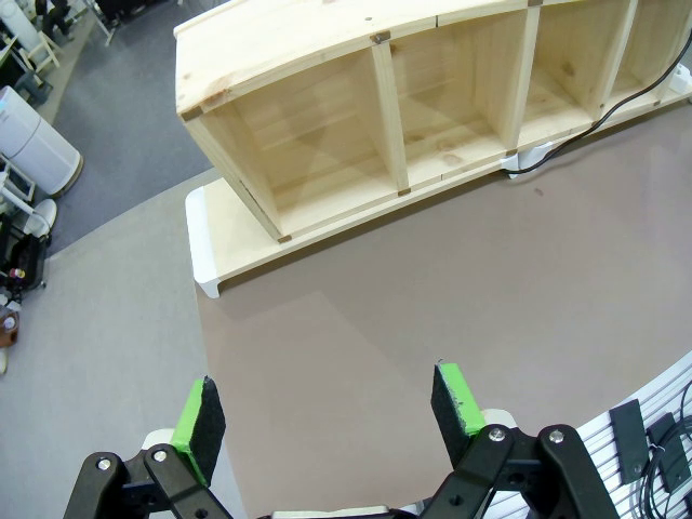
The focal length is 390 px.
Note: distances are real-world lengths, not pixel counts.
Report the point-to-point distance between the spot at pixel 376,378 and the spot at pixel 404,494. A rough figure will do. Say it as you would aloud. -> seven inches
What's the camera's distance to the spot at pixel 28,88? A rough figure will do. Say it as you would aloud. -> one hundred five inches
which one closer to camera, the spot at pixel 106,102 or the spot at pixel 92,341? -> the spot at pixel 92,341
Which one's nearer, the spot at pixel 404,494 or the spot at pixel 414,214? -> the spot at pixel 404,494
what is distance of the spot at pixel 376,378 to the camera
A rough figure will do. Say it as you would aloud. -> twenty-one inches
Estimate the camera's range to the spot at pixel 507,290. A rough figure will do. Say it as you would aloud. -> twenty-one inches
